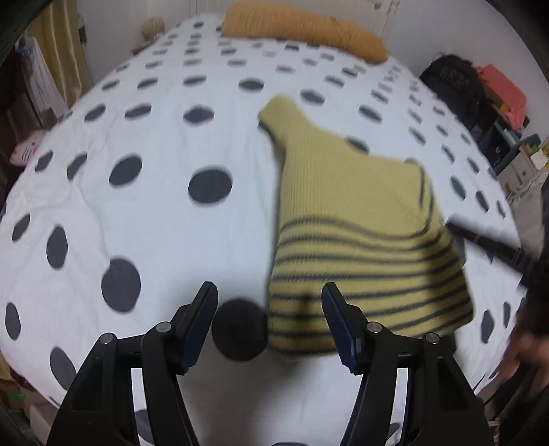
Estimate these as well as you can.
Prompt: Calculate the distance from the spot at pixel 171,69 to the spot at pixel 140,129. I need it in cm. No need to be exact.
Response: 31 cm.

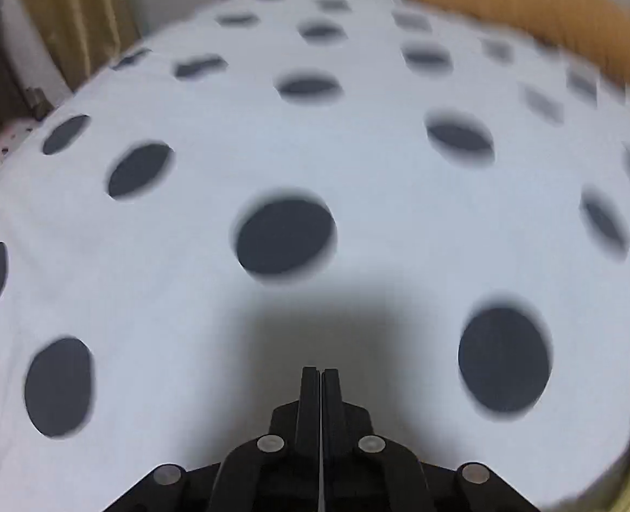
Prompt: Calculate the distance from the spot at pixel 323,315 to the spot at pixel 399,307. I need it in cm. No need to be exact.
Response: 4 cm.

